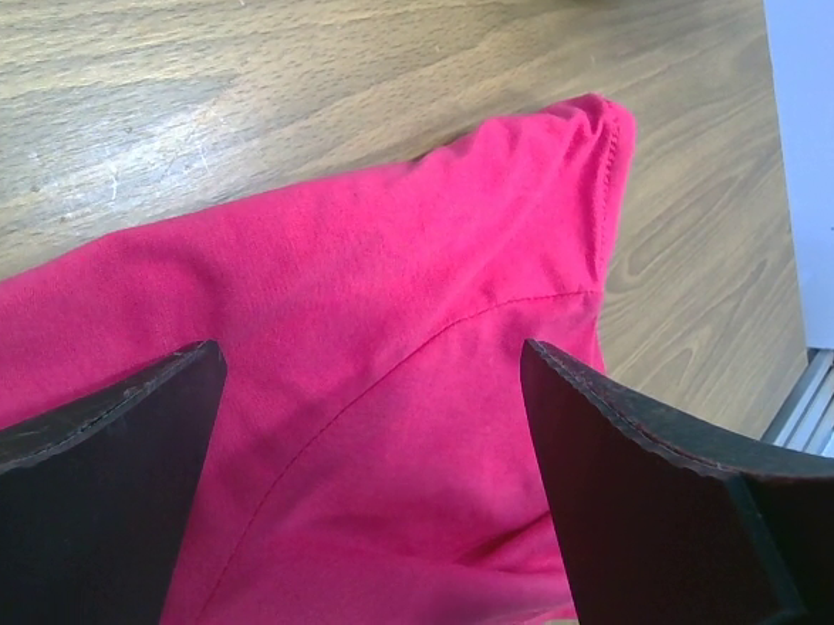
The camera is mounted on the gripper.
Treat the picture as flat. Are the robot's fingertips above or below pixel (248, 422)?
above

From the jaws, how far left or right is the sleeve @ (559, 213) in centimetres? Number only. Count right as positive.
+7.7

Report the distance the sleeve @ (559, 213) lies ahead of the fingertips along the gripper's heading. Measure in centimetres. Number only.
9.1

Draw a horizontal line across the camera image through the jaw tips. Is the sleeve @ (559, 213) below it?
no

